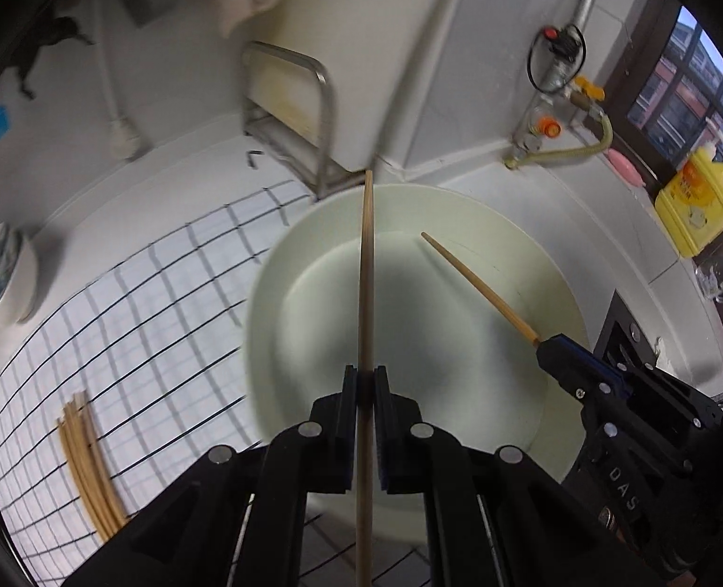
Measured from the camera, the spot at pixel [543, 416] sits behind the spot at pixel [202, 483] by 0.17m.
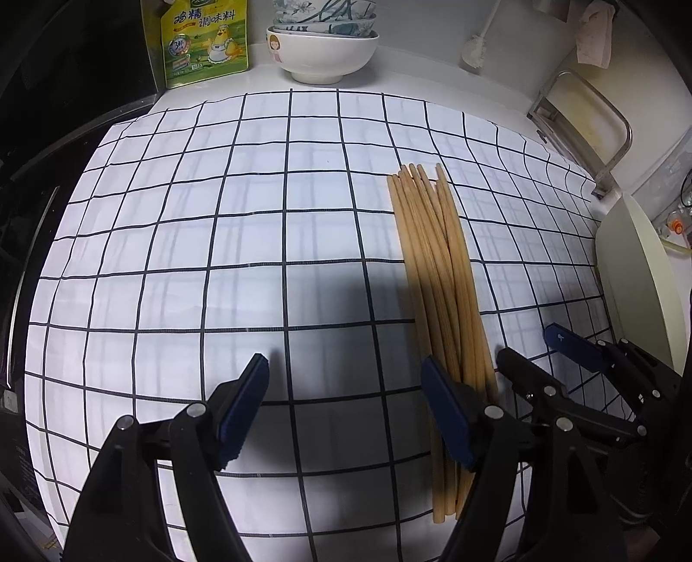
Measured from the camera, the spot at pixel [514, 205] sits behind the spot at pixel [421, 245] by 0.05m.
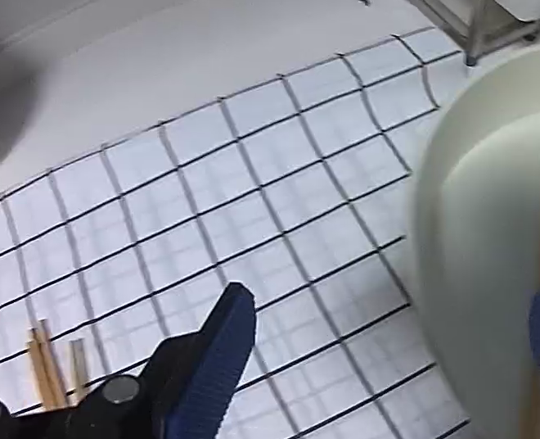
Measured from the camera, the spot at pixel [57, 239] sits behind the spot at pixel [379, 336] by 0.07m.
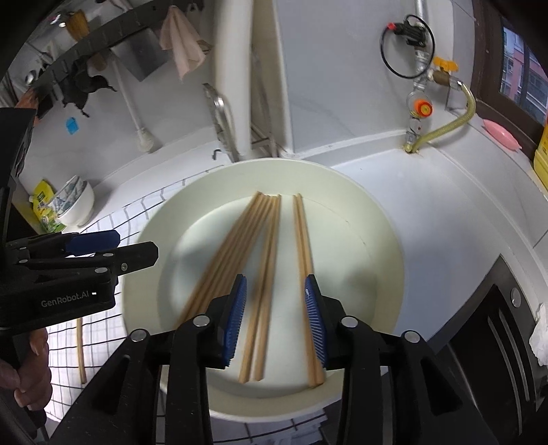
Measured from the camera, the spot at pixel [314, 259] sits behind the spot at pixel [123, 310] by 0.08m.
